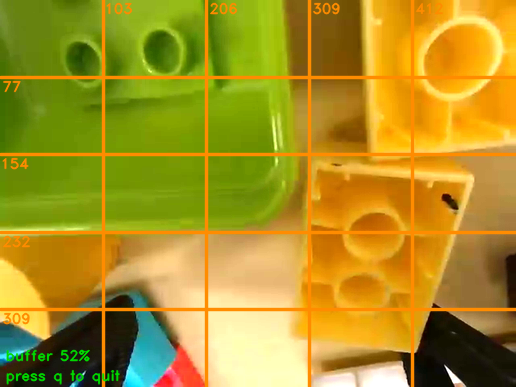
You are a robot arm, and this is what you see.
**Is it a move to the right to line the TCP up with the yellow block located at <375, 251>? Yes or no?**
yes

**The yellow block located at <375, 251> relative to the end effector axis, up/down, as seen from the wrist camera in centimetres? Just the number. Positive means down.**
-3.2

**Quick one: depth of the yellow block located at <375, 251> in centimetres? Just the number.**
6.9

